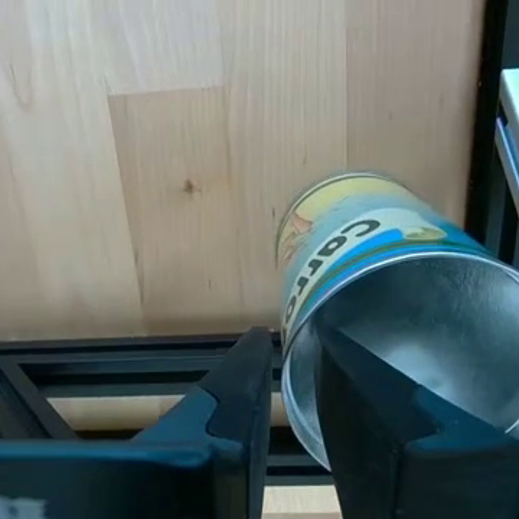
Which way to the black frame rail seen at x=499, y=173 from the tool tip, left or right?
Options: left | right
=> right
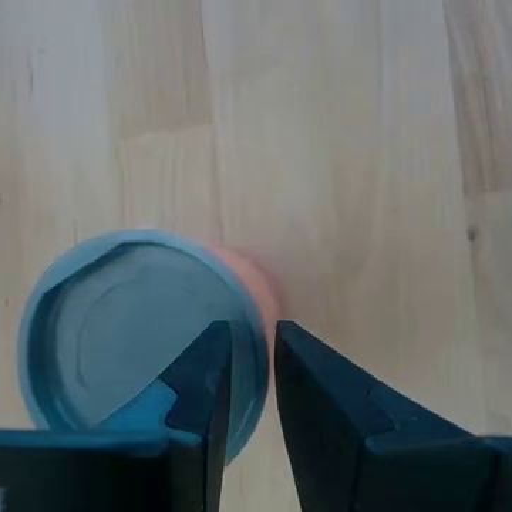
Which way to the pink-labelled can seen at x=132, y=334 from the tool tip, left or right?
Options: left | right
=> left
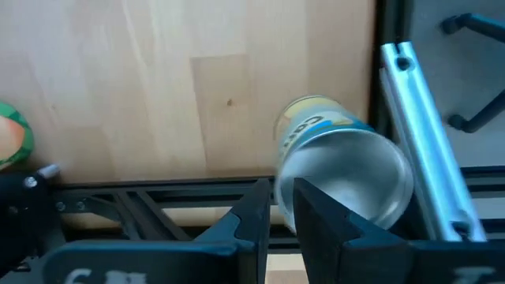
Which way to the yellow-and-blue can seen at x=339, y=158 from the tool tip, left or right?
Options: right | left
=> right
